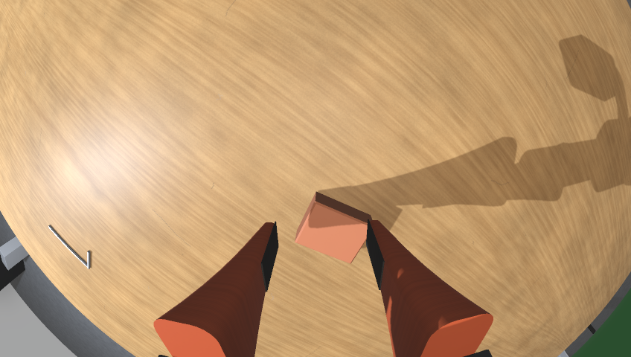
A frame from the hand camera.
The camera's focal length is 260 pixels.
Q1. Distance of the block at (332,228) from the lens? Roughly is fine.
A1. approximately 14 centimeters

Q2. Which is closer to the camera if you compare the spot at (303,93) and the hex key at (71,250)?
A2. the spot at (303,93)

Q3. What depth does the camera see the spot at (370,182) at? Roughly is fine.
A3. approximately 15 centimeters

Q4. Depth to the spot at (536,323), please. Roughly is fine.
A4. approximately 20 centimeters

